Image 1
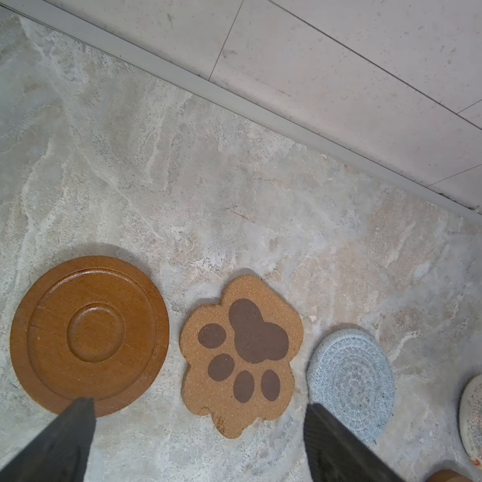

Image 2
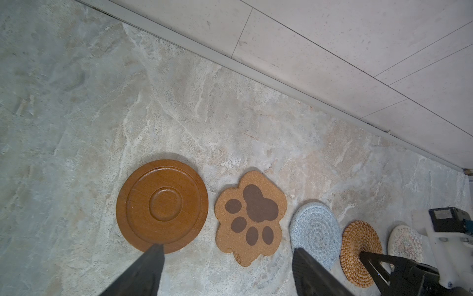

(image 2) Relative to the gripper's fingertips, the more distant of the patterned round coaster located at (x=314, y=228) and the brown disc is the patterned round coaster.
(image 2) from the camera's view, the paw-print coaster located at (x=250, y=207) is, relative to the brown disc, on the right.
